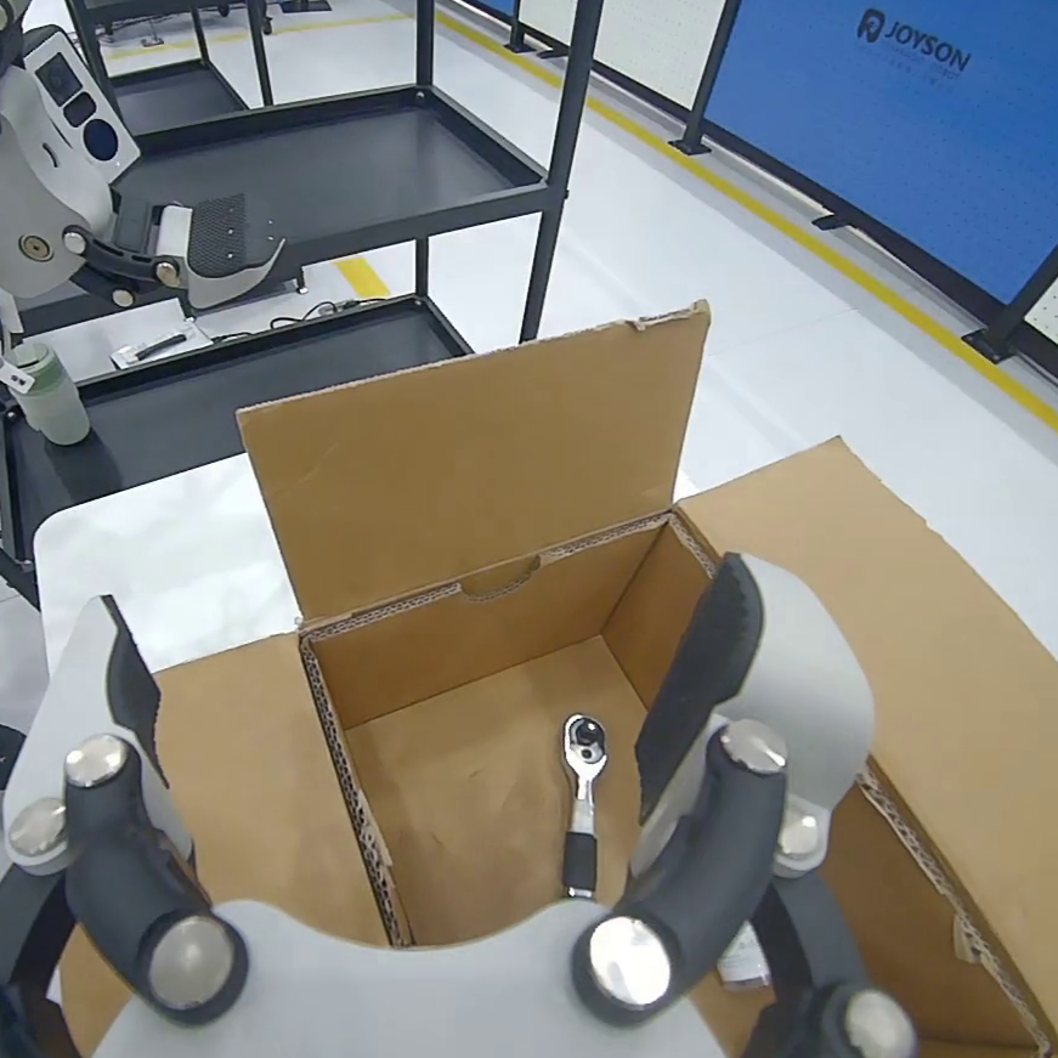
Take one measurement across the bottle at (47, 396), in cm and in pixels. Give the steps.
True size ≈ 13.9 cm
Edge pixels: (20, 342), (71, 443)
Apparent size = √((71 - 20)² + (443 - 342)²) = 113 px
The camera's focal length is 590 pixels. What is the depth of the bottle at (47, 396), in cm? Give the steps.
Depth = focal length × true size / apparent size = 590 × 13.9 / 113 = 72.6 cm
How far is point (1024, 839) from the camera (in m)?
0.24
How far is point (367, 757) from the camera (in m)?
0.41
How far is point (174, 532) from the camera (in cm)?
52.4
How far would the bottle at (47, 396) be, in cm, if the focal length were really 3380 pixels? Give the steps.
Depth = focal length × true size / apparent size = 3380 × 13.9 / 113 = 415.8 cm
